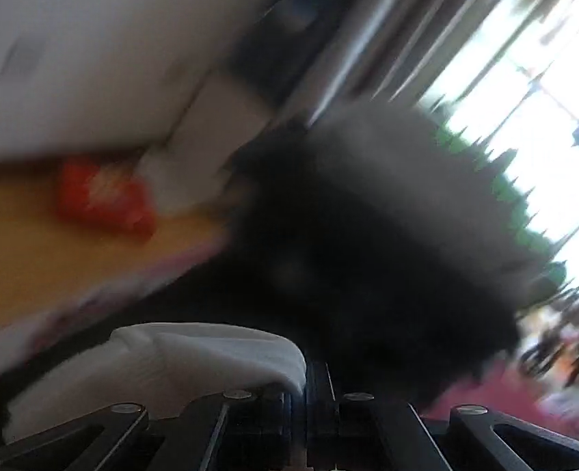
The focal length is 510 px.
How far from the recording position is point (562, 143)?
9.024 ft

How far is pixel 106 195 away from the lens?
3.775 ft

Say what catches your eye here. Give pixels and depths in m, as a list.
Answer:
- orange packet (103, 199): 1.135 m
- dark fuzzy mass (366, 240): 0.353 m

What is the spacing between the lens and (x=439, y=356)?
0.358 metres

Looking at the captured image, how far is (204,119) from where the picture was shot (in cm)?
141.9

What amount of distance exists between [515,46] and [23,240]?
2.276 metres

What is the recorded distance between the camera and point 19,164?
1.104 meters

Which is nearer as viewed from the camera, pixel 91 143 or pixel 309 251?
pixel 309 251

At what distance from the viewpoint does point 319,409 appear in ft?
0.350

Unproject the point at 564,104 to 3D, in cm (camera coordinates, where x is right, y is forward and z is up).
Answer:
(164.5, 269.5, 80.1)

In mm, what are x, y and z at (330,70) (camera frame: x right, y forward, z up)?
(108, 1320, 442)

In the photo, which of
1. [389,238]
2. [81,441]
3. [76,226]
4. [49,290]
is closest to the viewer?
[81,441]

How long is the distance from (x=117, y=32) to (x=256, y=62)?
444 mm

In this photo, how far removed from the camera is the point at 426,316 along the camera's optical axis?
1.160 ft

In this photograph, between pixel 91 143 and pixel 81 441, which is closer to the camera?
pixel 81 441

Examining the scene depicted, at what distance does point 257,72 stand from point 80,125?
0.505 meters

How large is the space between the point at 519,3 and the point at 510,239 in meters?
1.929

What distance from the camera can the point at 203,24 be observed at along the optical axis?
4.026 ft
